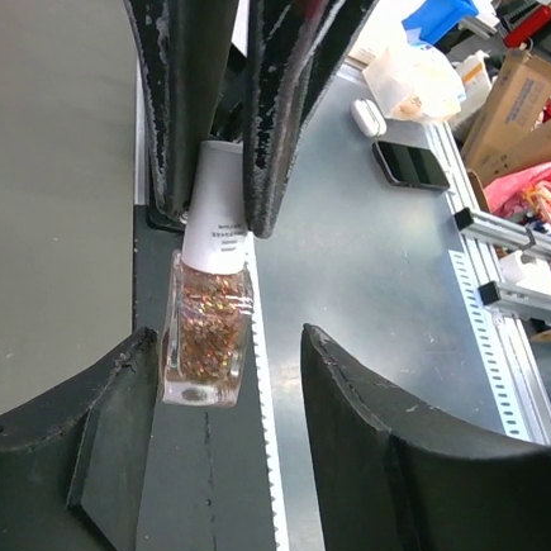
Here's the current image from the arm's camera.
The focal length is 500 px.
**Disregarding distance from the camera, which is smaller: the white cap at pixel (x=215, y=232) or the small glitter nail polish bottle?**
white cap

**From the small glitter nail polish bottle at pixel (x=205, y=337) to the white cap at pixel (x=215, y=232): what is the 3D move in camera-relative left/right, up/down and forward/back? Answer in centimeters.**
0.3 right, 2.5 up and 0.3 back

